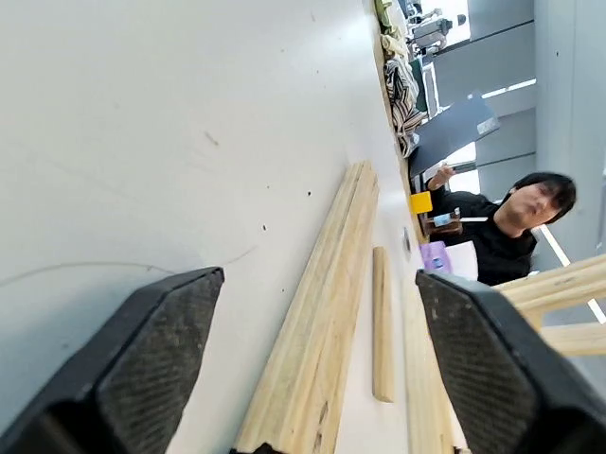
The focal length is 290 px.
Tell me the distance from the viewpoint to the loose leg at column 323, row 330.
12.4 cm
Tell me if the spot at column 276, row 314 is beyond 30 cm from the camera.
no
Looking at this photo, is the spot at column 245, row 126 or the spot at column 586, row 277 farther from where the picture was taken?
the spot at column 586, row 277
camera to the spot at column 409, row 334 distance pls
34.6 cm
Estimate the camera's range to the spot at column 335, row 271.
14.8 cm
